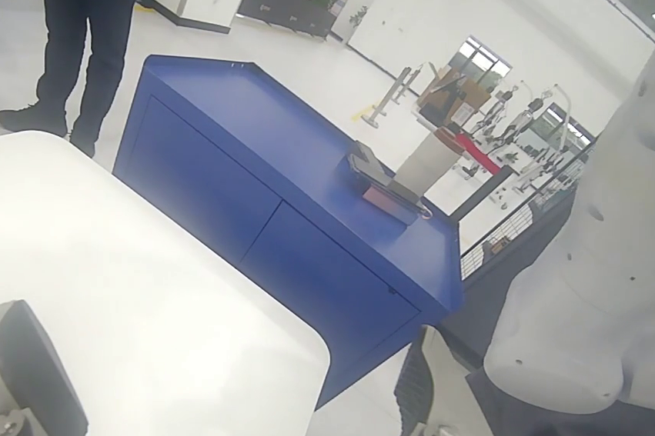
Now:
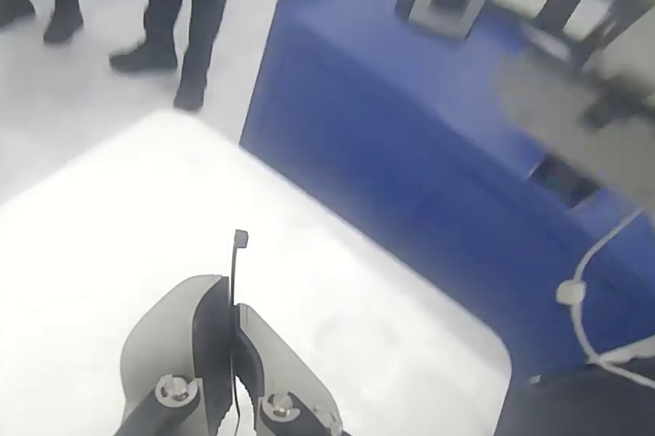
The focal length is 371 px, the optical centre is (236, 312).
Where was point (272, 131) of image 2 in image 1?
[138, 167]
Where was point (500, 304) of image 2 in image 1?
[321, 313]
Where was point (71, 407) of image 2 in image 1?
out of view
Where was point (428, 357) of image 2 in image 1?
[259, 342]
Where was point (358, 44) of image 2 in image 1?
[206, 105]
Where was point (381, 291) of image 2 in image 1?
[222, 290]
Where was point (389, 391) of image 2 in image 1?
[224, 364]
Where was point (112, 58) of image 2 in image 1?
[1, 114]
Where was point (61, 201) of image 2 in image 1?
out of view
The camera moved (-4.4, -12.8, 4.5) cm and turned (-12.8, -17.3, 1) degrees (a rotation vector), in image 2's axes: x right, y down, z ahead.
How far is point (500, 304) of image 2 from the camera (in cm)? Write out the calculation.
Match in image 1: (321, 313)
Lens distortion: too large to triangulate
Depth ≈ 51.2 cm
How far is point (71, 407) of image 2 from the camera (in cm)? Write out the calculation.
Match in image 1: out of view, so can't triangulate
Depth ≈ 33.5 cm
